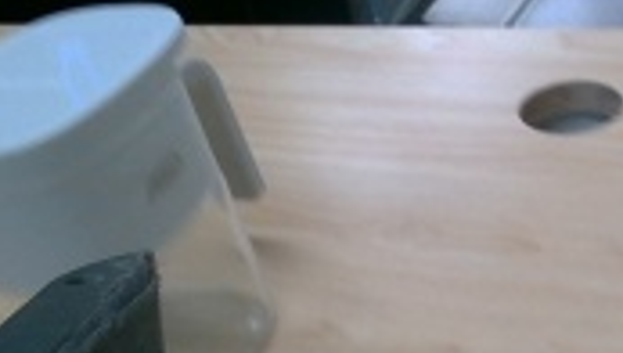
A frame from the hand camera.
From the camera's point of view, which is nearer: the jar at 81,207 or the surface at 297,9?
the jar at 81,207
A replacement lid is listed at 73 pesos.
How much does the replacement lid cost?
73 pesos
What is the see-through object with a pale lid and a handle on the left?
It looks like a pitcher.
Which is further off, the surface at 124,181 or the surface at 455,282?
the surface at 455,282
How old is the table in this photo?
I can't tell the table's age from the photo.
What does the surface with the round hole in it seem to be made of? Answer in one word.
Wood
